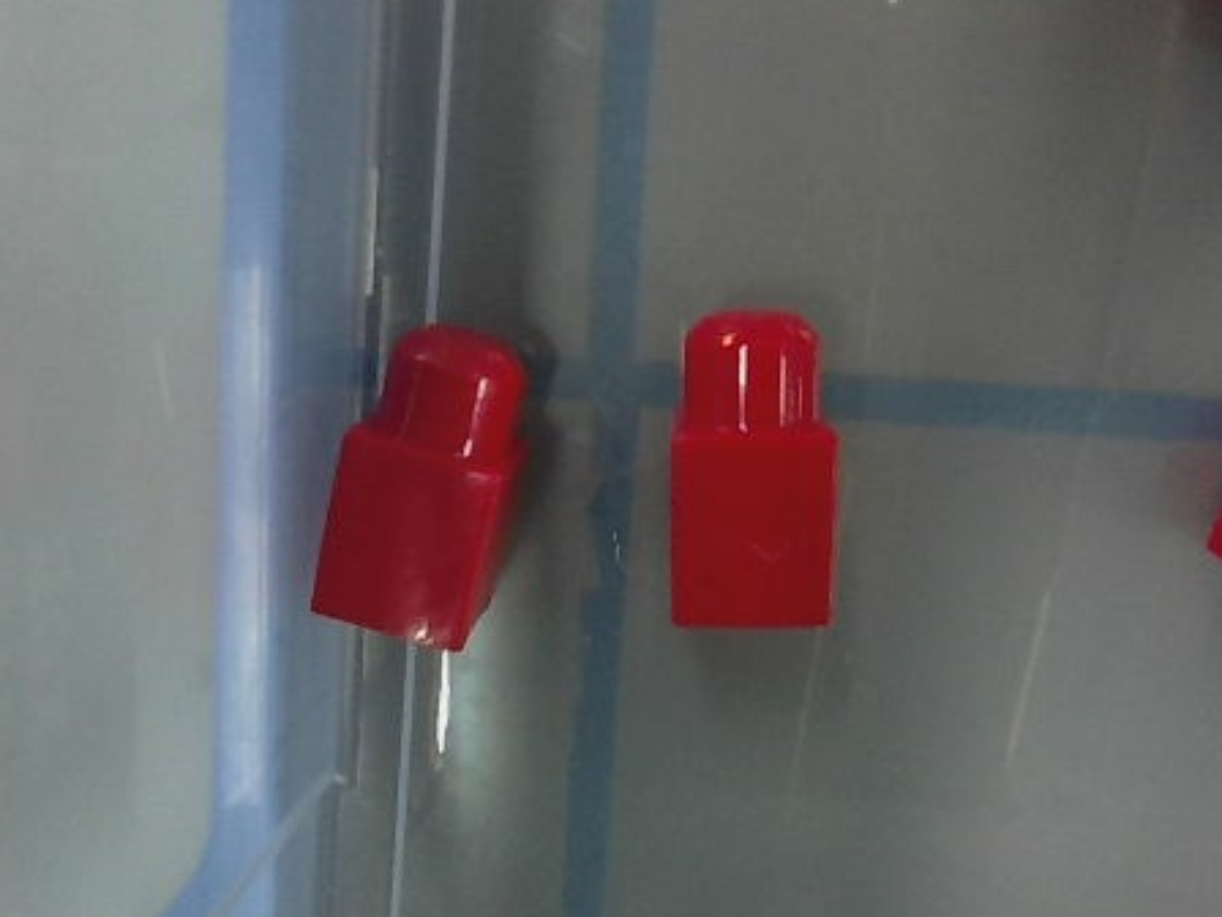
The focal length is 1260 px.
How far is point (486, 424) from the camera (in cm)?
23.7
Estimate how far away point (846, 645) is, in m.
0.281
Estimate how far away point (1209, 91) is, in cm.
24.7
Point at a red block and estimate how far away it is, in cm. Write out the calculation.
Position in the image: (429, 465)
Opposite edges: (391, 634), (460, 328)
Size in the image = sqrt((460 - 391)^2 + (634 - 328)^2) = 314 px
Actual size: about 6.0 cm
Depth = focal length * actual size / size in the image = 1260 * 6.0 / 314 = 24.1 cm
